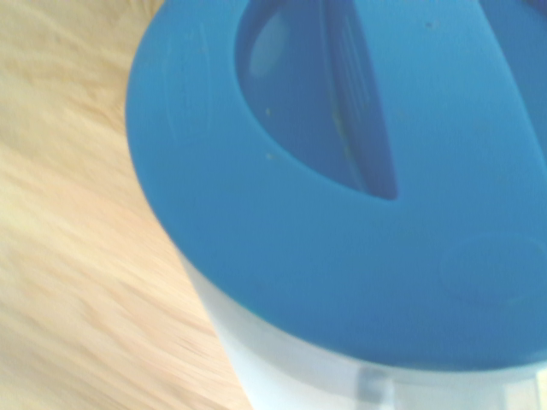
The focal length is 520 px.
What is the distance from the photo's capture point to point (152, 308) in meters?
0.406

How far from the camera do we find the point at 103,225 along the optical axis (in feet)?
1.354

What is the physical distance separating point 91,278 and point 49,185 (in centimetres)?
8.1

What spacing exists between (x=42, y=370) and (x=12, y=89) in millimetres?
222

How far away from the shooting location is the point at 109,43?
1.425ft

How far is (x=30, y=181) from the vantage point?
0.413 meters

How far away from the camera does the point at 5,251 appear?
0.404m

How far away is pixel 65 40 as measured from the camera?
16.98 inches

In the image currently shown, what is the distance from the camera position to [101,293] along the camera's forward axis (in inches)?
15.92

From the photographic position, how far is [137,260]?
0.410 m

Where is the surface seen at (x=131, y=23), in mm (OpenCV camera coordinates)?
(-120, -148, 438)

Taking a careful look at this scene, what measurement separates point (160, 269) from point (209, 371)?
0.288 feet

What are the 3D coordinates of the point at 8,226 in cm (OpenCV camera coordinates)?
(-20.7, 2.1, 40.7)

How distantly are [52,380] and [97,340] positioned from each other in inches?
1.68
